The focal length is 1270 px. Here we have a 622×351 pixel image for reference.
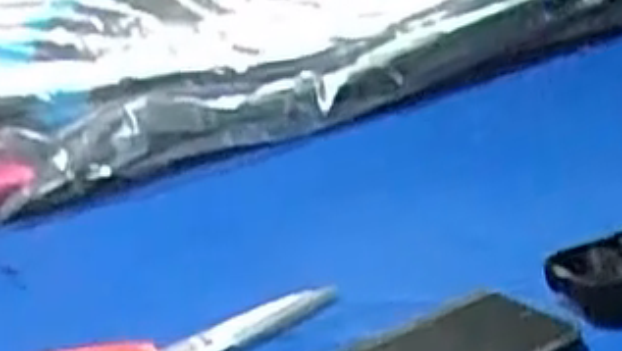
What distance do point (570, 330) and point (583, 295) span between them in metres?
0.037

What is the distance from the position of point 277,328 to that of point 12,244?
0.967 ft

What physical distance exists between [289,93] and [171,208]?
0.144m

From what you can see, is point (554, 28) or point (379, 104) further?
point (554, 28)

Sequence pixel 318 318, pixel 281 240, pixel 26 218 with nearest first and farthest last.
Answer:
pixel 318 318, pixel 26 218, pixel 281 240

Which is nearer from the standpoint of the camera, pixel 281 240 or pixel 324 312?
pixel 324 312

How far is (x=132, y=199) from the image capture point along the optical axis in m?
0.922

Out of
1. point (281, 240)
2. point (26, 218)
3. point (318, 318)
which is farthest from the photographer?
point (281, 240)

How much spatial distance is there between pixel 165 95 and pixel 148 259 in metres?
0.137

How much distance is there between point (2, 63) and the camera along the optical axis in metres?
1.091

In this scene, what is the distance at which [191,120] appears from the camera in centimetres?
96.0

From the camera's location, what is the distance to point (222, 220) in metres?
0.974

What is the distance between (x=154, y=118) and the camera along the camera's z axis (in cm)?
95.7

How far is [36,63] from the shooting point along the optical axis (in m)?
1.091

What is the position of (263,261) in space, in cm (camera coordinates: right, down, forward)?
(-3.7, 6.9, 102.5)

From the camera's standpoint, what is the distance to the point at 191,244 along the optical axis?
38.15 inches

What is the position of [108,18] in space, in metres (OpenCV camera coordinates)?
(-0.199, -0.156, 1.270)

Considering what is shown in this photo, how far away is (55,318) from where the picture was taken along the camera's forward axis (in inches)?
38.85

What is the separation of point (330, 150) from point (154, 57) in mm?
296

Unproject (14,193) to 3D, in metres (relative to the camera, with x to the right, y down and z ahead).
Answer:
(-0.209, 0.012, 0.920)

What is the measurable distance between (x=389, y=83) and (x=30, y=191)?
30.7 centimetres

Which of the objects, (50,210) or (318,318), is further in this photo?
(50,210)

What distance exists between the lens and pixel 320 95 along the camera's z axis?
3.393 ft
